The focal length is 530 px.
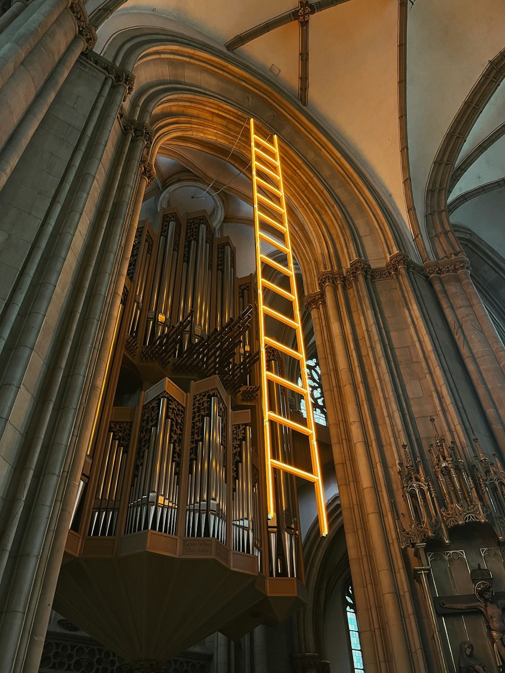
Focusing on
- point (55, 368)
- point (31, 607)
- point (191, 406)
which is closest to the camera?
point (31, 607)

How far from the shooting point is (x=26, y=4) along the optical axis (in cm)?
539

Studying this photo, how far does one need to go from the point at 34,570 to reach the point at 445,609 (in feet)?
13.6

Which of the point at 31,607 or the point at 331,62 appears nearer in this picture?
the point at 31,607

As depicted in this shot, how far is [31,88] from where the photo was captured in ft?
15.8

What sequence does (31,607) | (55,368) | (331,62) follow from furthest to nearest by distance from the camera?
(331,62) → (55,368) → (31,607)

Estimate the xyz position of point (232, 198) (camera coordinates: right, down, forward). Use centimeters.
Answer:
(-54, -366, 1410)

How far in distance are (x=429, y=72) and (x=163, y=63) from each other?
17.4 ft

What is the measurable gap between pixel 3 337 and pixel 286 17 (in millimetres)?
9630

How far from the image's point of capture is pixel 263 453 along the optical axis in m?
8.18

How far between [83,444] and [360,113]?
9666 mm

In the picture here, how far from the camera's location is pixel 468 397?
288 inches

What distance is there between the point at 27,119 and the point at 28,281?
1641mm

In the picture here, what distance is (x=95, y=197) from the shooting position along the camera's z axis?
563 cm

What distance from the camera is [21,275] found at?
4.22 metres

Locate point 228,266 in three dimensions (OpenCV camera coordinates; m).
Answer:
(-0.52, -1.53, 11.59)

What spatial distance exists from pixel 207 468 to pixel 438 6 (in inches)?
392

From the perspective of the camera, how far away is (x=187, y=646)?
22.2 feet

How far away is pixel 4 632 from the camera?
3.06 metres

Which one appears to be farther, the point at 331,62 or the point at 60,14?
the point at 331,62

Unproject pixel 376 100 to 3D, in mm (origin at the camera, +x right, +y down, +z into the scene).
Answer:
(2569, -4866, 10969)

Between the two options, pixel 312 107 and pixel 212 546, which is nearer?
pixel 212 546

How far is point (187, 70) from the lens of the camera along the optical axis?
394 inches
